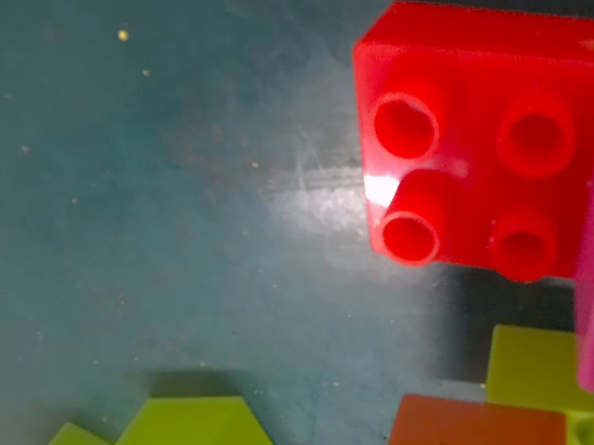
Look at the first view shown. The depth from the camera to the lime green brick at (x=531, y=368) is 9.2 centimetres.
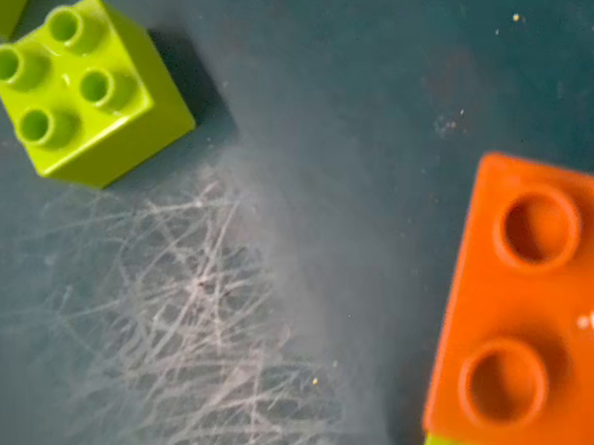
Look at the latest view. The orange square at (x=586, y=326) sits 5.3 centimetres from the camera.
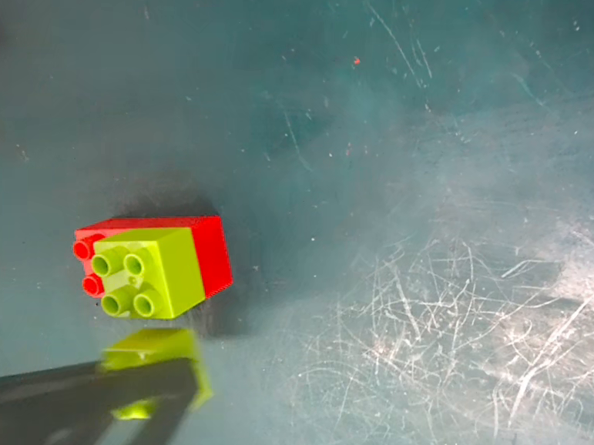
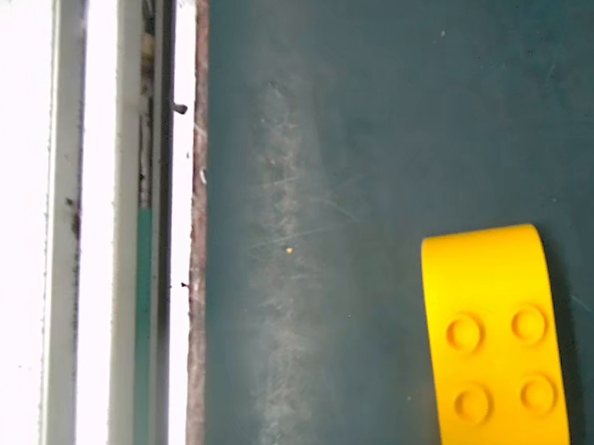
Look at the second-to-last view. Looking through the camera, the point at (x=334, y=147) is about 23.0 centimetres away.
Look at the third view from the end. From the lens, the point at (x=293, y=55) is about 15.6 centimetres away.
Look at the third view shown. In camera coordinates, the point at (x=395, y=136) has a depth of 21.6 centimetres.
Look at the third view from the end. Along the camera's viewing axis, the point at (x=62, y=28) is 15.1 centimetres out.
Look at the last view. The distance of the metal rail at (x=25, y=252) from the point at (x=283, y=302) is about 7.7 centimetres.
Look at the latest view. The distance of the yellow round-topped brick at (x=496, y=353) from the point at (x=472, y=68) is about 8.1 centimetres.
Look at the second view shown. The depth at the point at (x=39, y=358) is 17.0 centimetres.
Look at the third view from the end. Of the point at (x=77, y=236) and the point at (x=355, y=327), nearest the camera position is the point at (x=355, y=327).
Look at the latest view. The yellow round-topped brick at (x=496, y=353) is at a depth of 12.3 centimetres.
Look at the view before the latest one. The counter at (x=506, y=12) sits 18.2 centimetres from the camera.
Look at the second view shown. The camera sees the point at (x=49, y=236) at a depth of 17.4 centimetres.
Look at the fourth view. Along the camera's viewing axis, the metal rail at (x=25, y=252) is 18.3 centimetres out.
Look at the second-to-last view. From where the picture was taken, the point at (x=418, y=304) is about 22.8 centimetres away.
